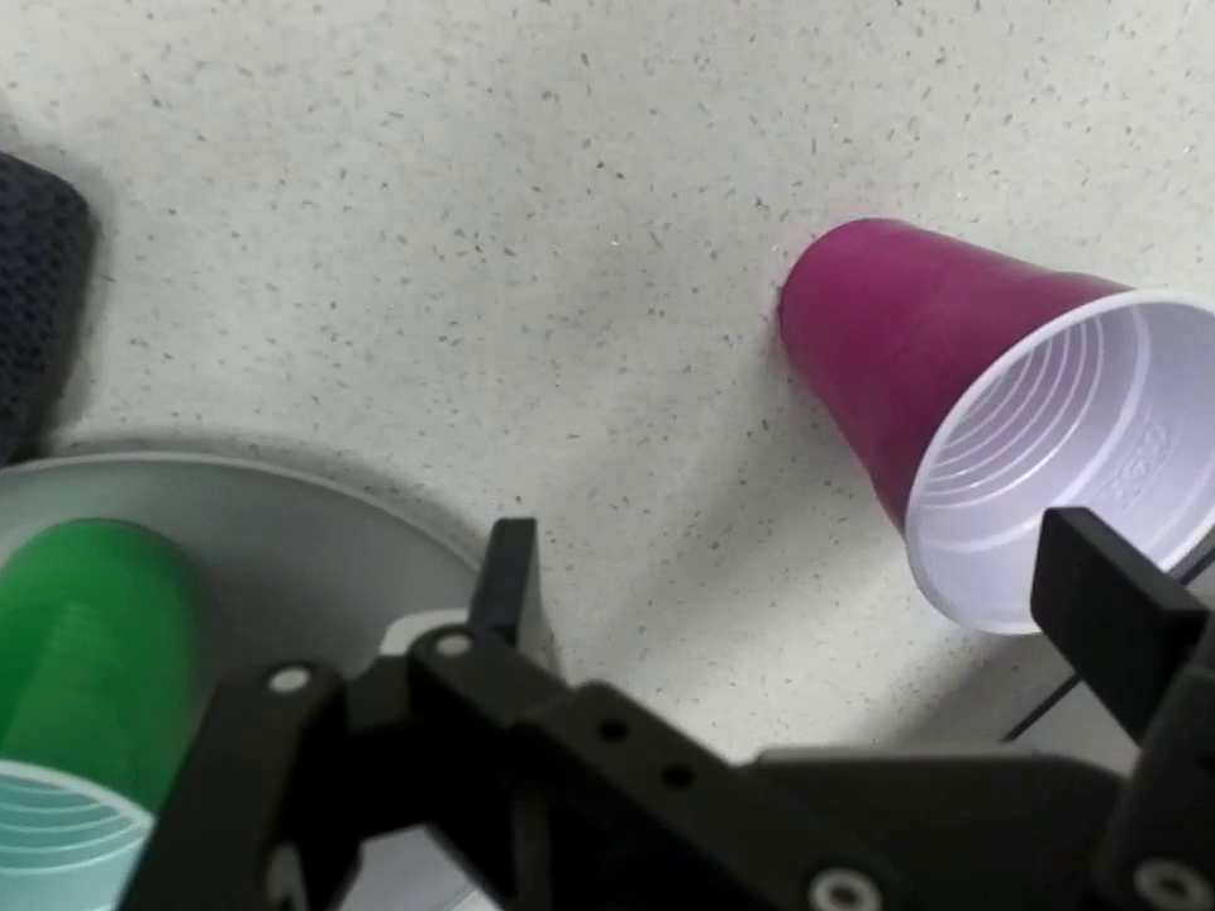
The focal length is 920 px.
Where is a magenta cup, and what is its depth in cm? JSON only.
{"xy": [1030, 387], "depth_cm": 26.5}
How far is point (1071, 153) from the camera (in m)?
0.306
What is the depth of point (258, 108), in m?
0.242
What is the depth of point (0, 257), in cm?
21.4
